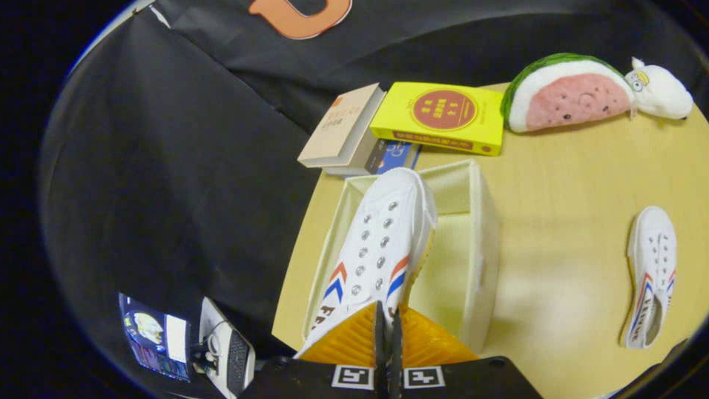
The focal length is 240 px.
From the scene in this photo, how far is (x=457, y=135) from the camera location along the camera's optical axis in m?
0.404

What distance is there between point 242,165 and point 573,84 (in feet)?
3.324

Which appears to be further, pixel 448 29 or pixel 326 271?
pixel 448 29

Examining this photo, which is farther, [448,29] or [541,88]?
[448,29]

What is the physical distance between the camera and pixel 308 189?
1053mm

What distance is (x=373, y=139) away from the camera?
0.523m

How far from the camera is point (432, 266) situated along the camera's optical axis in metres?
0.365

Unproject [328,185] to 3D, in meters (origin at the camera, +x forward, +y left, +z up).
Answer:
(0.696, 0.078, 0.048)

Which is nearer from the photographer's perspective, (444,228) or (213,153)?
(444,228)

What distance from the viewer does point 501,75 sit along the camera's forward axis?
486 millimetres

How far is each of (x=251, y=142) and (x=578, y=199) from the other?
1.004m

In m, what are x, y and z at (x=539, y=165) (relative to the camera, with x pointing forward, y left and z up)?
(0.329, -0.326, 0.073)

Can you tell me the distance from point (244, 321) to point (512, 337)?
1.049 m

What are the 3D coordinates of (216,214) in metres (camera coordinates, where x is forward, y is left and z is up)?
(0.792, 0.529, -0.064)

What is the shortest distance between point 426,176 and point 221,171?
0.780 metres

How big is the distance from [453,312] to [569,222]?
24.1cm

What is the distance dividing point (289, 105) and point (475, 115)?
0.724 m

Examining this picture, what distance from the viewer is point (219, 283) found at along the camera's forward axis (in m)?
0.800

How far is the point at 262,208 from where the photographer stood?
0.917 m

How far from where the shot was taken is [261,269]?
92.5 centimetres

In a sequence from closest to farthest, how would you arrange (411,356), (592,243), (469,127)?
(411,356) < (592,243) < (469,127)

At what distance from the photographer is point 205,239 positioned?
764 millimetres

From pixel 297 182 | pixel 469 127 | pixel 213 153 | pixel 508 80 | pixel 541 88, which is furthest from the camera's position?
pixel 297 182
